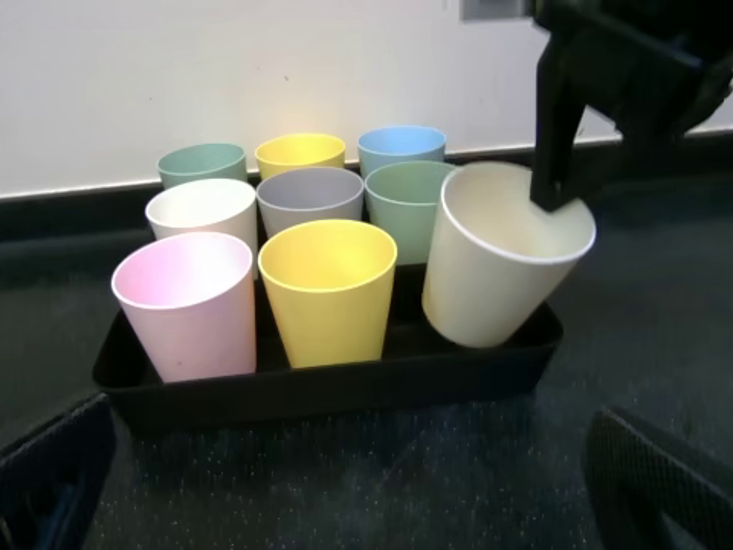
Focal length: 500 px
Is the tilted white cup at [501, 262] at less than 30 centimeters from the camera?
yes
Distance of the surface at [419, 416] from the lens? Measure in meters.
0.285 meters
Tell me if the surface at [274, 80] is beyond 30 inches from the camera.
no
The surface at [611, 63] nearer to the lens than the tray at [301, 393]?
yes
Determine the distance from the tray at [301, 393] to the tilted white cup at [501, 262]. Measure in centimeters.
12.5 centimeters
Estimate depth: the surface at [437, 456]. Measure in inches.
10.3 inches
